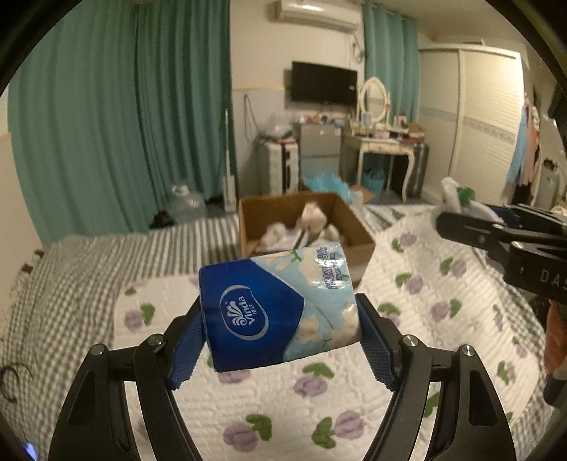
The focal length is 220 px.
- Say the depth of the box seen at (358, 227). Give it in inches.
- approx. 15.8 in
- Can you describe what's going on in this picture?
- This is a bedroom seen through a wide-angle lens, with a black gripper reaching toward a blue and white pack over a bed with a floral cover. An open brown box sits on the bed, and another black gripper-like device comes in from the right. Behind the bed are long curtains, a dark screen, a vanity table with a mirror and a pale wardrobe.
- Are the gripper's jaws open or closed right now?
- The jaws are open, spread apart on either side of the blue pack.
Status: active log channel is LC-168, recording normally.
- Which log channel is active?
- LC-168
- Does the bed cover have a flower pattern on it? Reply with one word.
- Yes
